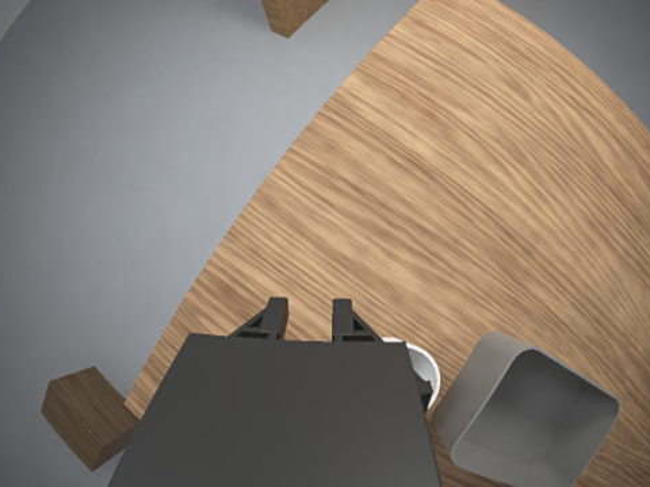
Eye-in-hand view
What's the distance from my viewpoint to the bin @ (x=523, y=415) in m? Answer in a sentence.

Measured from the camera, the bin @ (x=523, y=415) is 0.33 m away.

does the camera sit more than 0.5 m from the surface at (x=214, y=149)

yes

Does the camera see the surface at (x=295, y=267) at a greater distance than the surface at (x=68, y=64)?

no

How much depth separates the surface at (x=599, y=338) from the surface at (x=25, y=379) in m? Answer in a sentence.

From the viewpoint, the surface at (x=25, y=379) is farther than the surface at (x=599, y=338) by approximately 0.98 m.

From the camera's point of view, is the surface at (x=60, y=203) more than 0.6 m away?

yes

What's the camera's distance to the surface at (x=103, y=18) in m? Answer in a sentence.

Judging by eye, the surface at (x=103, y=18) is 1.47 m from the camera.

